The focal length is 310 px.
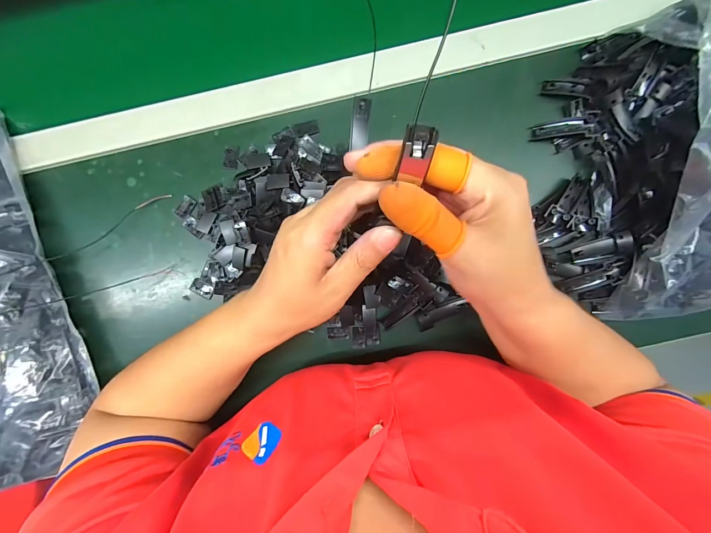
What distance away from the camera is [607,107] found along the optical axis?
0.33 m

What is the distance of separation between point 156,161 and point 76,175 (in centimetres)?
9.6

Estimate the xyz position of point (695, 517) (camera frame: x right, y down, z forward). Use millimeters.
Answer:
(157, 116, 144)

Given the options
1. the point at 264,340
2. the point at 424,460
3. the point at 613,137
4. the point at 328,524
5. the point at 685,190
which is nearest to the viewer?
the point at 328,524

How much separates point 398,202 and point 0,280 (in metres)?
0.40

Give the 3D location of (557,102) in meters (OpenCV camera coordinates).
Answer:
(0.222, -0.181, 0.343)

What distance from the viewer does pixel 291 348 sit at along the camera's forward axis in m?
0.35

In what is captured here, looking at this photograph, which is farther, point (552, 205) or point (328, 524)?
point (552, 205)

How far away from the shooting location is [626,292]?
334mm

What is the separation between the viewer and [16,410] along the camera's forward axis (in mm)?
295

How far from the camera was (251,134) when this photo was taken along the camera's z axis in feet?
1.16

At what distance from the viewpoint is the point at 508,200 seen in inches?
6.41

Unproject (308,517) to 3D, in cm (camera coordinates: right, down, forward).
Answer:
(-2.4, 12.7, 15.8)

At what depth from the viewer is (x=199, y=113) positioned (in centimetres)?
34.7

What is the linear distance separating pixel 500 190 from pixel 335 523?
0.19 metres

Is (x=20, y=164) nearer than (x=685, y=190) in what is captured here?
No

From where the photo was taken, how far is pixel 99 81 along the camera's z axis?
422 mm

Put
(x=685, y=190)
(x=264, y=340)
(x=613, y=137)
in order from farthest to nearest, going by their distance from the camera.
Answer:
(x=613, y=137) → (x=685, y=190) → (x=264, y=340)

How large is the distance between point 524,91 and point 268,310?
0.36 metres

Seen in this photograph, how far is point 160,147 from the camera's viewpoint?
1.157 feet

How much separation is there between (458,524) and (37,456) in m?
0.39

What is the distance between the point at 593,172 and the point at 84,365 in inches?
23.30

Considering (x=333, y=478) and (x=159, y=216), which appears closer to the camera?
(x=333, y=478)
